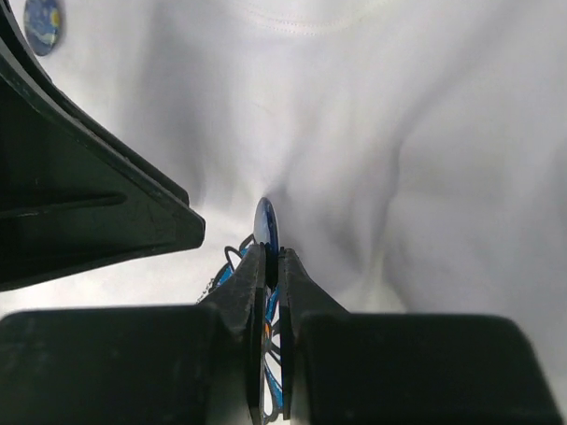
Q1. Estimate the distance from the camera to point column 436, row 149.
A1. 4.9 inches

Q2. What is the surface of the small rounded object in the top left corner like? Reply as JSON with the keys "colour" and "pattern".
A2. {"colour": "blue", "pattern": "mottled"}

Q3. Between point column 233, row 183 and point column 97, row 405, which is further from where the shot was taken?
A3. point column 233, row 183

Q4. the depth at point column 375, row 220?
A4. 5.5 inches

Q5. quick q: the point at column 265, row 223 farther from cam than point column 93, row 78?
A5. nope

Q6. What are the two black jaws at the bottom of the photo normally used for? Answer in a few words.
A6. Gripping and holding objects

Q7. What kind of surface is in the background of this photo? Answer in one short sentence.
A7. It is a white, slightly creased cloth.

